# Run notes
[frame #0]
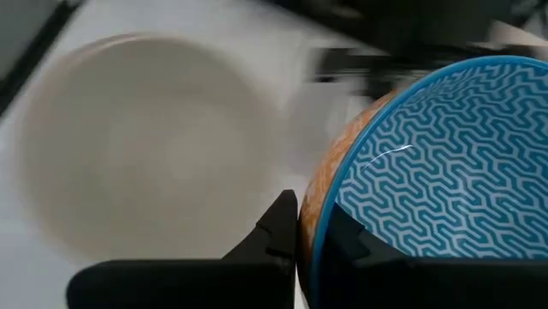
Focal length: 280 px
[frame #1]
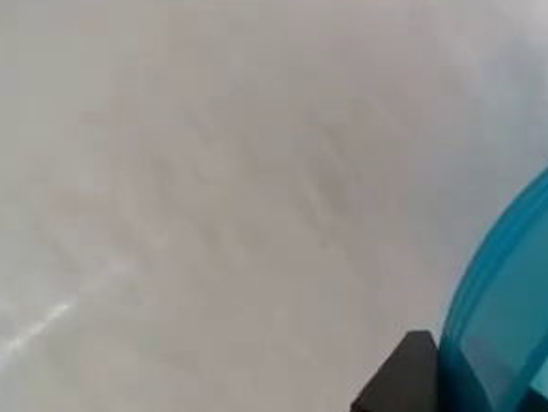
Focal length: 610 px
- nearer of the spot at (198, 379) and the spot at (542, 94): the spot at (542, 94)
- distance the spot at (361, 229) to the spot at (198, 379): 63 millimeters
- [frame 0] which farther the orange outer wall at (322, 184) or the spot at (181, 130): the spot at (181, 130)
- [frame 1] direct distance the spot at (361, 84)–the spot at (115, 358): 101 millimeters
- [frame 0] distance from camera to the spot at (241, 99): 277 millimeters
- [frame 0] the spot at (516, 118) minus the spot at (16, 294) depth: -114 millimeters
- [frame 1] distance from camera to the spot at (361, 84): 156 millimeters
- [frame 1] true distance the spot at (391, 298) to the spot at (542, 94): 67 millimeters
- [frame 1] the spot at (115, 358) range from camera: 177 millimeters
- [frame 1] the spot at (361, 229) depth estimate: 164 millimeters
